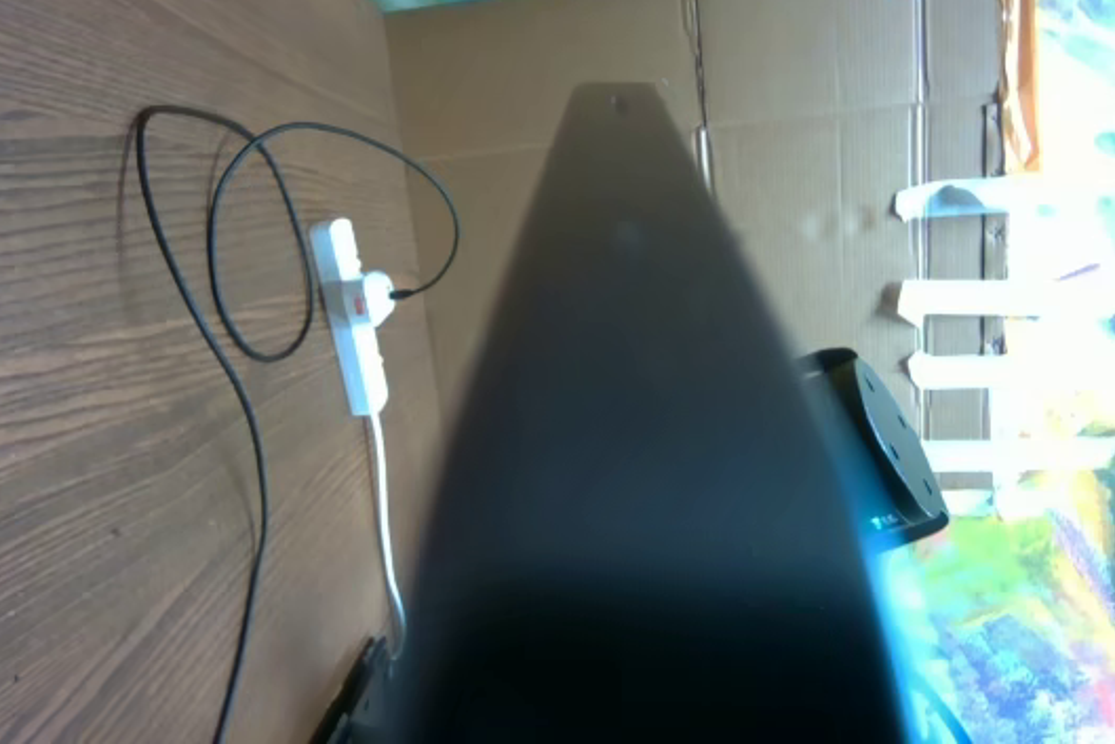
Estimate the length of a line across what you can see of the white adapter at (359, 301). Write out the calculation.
True span ~ 20.5 cm
Opposite edges: (338, 218), (385, 401)
Span in pixels = sqrt((385 - 338)**2 + (401 - 218)**2) = 189 px
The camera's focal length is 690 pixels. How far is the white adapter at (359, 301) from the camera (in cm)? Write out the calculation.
Depth = focal length * true span / span in pixels = 690 * 20.5 / 189 = 74.8 cm
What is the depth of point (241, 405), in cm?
52.0
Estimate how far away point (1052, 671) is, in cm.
112.5
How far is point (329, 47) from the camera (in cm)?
77.2
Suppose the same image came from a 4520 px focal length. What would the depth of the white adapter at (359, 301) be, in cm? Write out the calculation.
Depth = focal length * true span / span in pixels = 4520 * 20.5 / 189 = 490.3 cm
